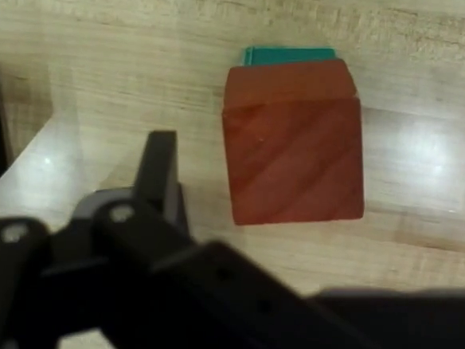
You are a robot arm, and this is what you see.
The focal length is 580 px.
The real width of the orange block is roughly 48mm.
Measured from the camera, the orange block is 204mm away.
